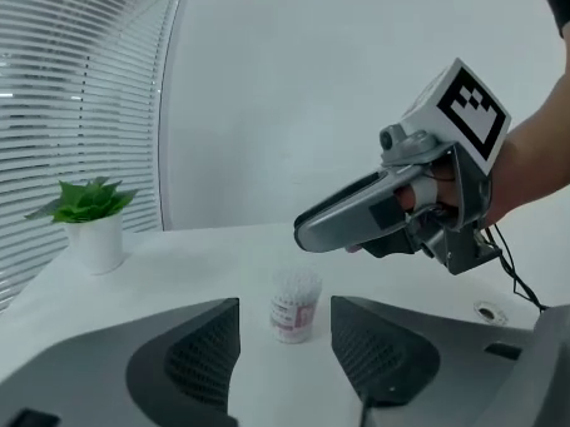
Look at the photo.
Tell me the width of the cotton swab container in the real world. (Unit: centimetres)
Around 4.3 centimetres across.
